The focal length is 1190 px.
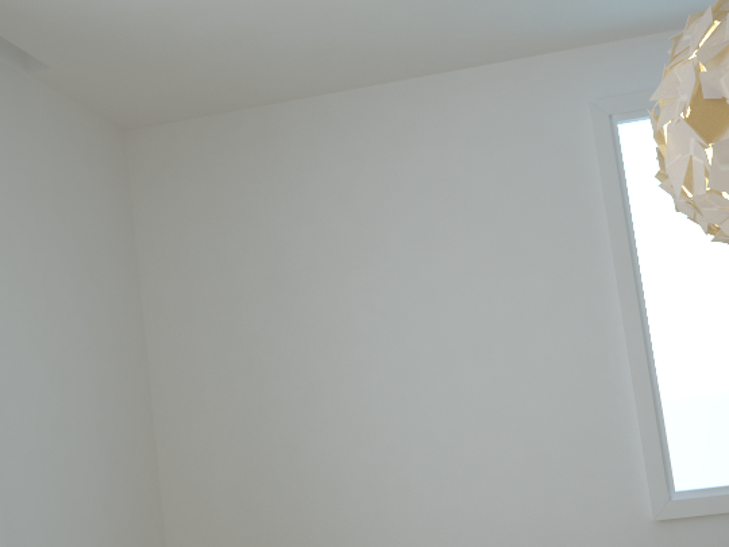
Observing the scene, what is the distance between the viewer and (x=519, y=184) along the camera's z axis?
15.1ft

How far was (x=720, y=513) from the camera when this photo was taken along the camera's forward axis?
431 centimetres

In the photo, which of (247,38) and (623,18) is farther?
(623,18)

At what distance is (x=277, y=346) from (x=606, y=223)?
1363mm

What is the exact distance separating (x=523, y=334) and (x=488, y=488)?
0.59 m

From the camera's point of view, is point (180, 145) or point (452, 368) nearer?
point (452, 368)

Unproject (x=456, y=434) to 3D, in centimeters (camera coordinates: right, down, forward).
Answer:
(35, 61, 454)

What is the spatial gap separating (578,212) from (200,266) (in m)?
1.52

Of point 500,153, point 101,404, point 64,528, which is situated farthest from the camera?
point 500,153

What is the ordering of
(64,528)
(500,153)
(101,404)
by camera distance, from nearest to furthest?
1. (64,528)
2. (101,404)
3. (500,153)

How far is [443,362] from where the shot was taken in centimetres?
458

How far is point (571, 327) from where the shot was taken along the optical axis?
4.49m

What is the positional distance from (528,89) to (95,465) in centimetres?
215

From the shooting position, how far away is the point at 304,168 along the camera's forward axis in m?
4.78

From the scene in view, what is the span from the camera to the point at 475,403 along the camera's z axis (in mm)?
4532

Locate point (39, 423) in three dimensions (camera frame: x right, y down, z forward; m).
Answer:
(-1.04, 0.48, 3.84)

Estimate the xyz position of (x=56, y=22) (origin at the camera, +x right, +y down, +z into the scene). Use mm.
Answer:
(-955, -777, 3715)

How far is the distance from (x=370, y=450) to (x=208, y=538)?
736mm

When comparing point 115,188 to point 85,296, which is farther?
point 115,188

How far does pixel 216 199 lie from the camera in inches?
191

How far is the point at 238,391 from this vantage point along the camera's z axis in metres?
4.73

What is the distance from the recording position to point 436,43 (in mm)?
4358

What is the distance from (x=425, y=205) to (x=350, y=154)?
0.37 metres
